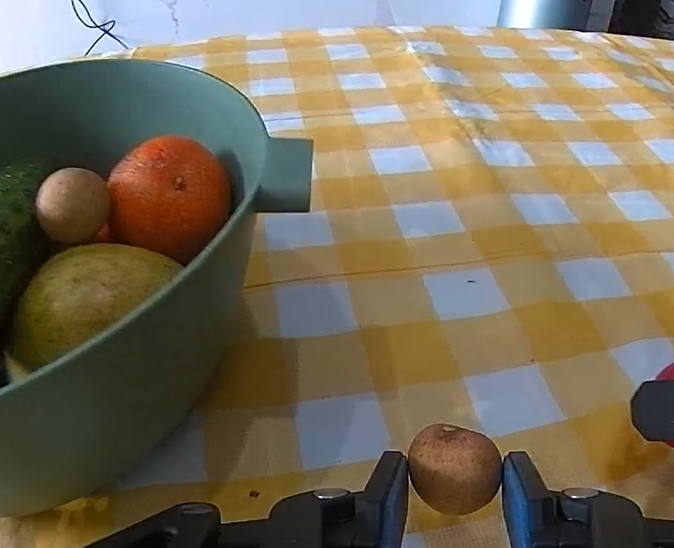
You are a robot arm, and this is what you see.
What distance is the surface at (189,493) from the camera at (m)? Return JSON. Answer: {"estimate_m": 0.188}
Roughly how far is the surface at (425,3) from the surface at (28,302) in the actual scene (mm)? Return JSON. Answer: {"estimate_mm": 1708}
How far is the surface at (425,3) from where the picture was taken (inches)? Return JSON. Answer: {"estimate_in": 65.3}
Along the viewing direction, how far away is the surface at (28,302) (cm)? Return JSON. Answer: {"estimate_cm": 17.2}
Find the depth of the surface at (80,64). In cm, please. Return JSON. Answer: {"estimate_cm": 25.3}
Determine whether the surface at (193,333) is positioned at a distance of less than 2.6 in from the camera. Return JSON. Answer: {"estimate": false}
